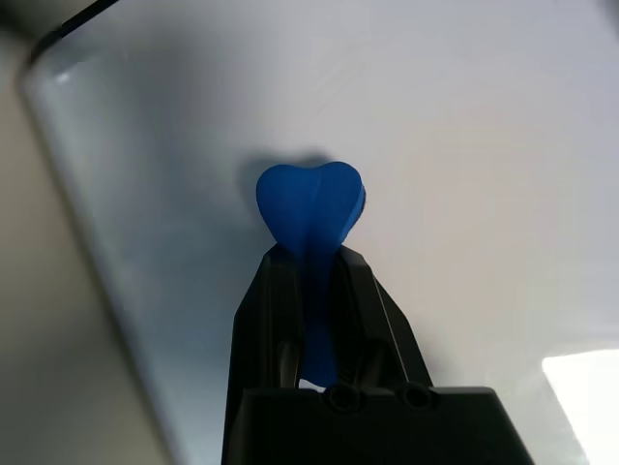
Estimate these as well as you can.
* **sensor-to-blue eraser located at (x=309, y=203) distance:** 13.0 centimeters.
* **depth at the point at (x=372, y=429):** 6.0 centimeters.
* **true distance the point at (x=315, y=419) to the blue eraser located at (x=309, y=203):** 7.9 centimeters.
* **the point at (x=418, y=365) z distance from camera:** 8.3 centimeters.
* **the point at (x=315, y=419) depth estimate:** 6.1 centimeters.
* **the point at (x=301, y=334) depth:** 8.5 centimeters.
